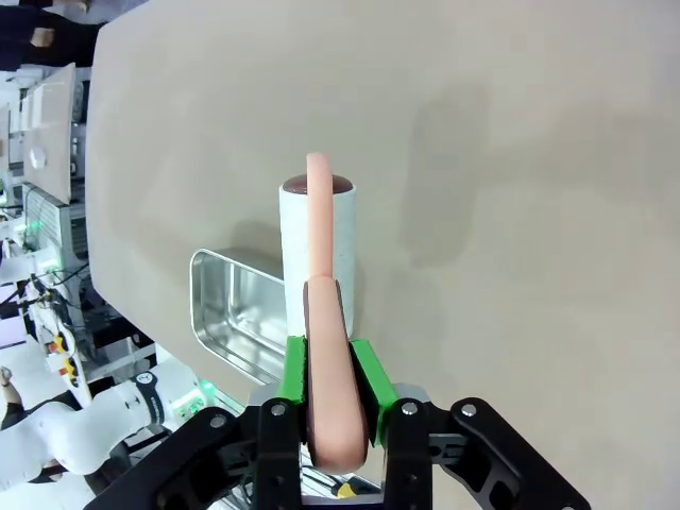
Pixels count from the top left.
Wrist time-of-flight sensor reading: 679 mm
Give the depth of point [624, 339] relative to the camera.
About 24.0 centimeters
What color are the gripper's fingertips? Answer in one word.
Green
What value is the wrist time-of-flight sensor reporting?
The wrist time-of-flight sensor is reporting 679 mm.
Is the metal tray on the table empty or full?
The metal tray looks empty.
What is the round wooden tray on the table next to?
The tray on the table is rectangular and metal, not round and wooden, and it is next to a white cylinder.
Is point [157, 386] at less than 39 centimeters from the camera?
No
